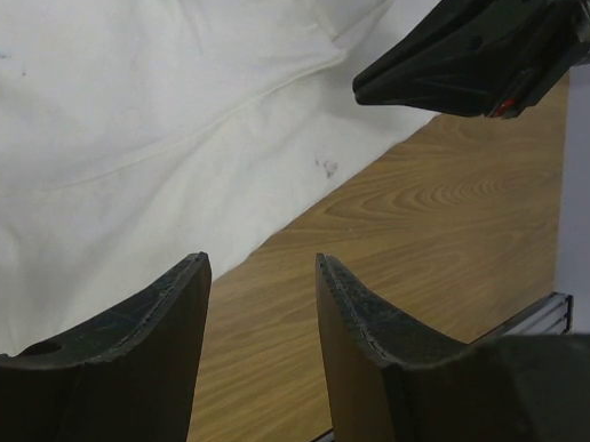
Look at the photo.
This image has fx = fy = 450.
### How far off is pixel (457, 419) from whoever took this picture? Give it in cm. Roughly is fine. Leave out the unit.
4

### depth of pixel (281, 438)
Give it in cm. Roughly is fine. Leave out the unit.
33

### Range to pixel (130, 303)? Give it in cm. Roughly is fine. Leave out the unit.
10

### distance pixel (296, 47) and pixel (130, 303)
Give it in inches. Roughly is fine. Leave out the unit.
9

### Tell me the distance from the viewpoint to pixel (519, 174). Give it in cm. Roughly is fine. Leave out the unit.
61

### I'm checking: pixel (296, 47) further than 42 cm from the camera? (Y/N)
N

